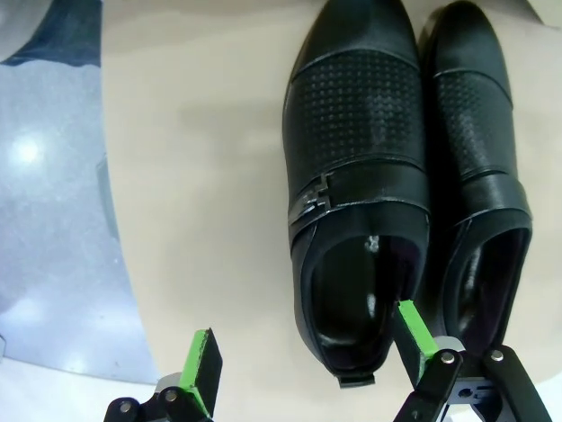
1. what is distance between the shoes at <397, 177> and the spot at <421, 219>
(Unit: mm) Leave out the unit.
25
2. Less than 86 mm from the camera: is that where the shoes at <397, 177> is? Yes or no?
No.
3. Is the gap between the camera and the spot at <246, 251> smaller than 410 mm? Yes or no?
Yes.
